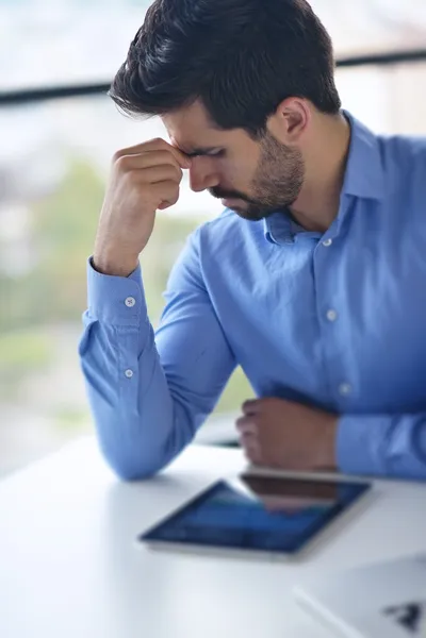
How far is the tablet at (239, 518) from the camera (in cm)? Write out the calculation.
Endpoints: (139, 540), (369, 484)
Real span ≈ 25.3 cm
Apparent span = √((369 − 139)² + (540 − 484)²) = 237 px
Focal length ≈ 1630 px
Depth = focal length × real span / apparent span = 1630 × 25.3 / 237 = 174.0 cm
